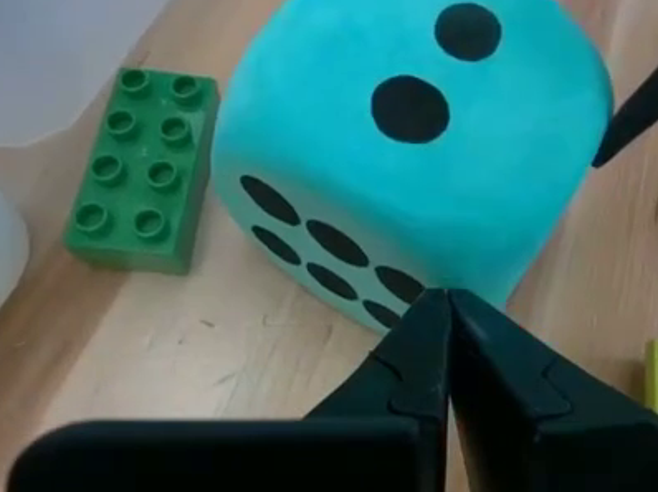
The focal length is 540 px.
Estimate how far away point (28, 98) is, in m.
0.164
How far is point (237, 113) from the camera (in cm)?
11.2
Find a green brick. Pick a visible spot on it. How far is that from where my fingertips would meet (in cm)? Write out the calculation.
Where the fingertips would meet: pixel (453, 314), depth ≈ 11.0 cm
Green brick: pixel (143, 169), depth ≈ 16.2 cm
Forward = object depth − fingertip depth = 16.2 − 11.0 = 5.2 cm
Right of the fingertips ≈ -8.9 cm
Down from the fingertips ≈ -3.5 cm
Distance = √(forward² + right² + down²) = √(5.2² + (-8.9)² + (-3.5)²) = 10.9 cm
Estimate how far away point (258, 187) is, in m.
0.121
